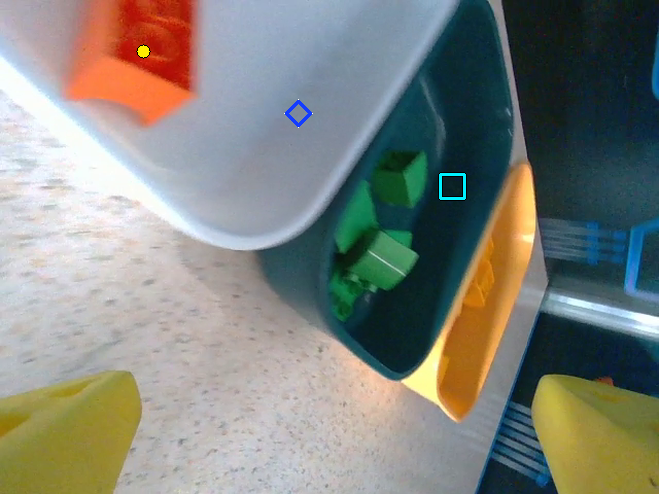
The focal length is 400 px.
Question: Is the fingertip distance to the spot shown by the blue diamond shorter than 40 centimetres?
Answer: Yes

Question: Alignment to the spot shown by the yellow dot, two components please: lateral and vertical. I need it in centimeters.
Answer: Left by 6.8 centimetres, up by 7.0 centimetres

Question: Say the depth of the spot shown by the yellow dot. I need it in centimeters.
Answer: 13.9 centimetres

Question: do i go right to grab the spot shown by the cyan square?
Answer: Yes

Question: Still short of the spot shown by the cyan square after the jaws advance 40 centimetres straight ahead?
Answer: No

